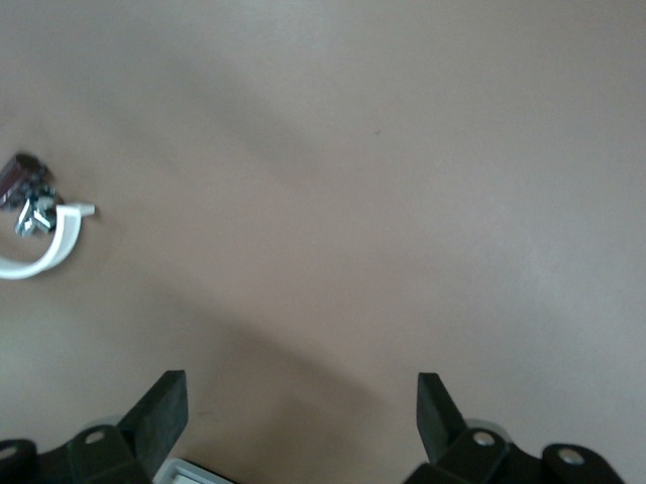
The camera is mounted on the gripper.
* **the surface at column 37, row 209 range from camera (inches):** 15.9
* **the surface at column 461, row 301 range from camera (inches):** 15.6
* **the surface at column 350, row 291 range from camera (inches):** 16.0
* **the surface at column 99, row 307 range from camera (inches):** 17.6
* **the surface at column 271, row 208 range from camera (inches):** 15.4
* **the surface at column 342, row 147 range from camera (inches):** 14.4
